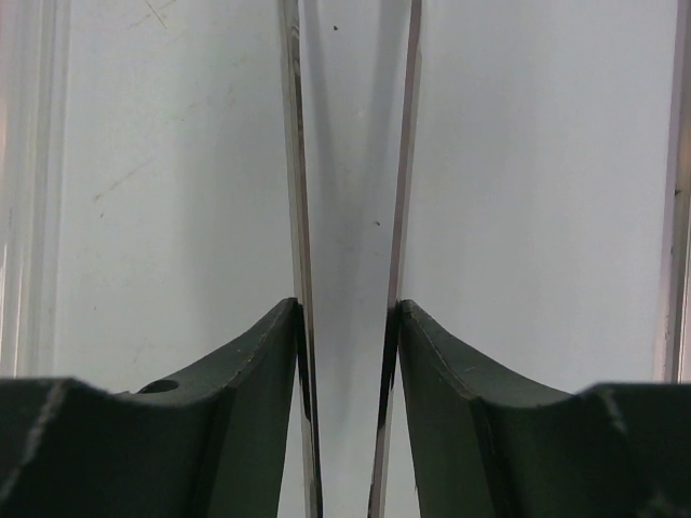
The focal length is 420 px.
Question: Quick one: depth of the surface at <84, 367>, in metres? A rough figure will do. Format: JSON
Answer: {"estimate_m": 0.19}

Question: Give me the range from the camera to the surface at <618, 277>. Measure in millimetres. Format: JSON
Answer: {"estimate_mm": 194}

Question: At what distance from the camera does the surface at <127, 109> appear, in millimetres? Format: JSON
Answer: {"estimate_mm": 182}

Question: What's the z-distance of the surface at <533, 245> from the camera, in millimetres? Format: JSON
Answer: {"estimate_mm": 191}

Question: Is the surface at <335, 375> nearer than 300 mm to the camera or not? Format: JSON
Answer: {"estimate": true}

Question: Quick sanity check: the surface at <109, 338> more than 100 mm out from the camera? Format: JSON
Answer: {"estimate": true}

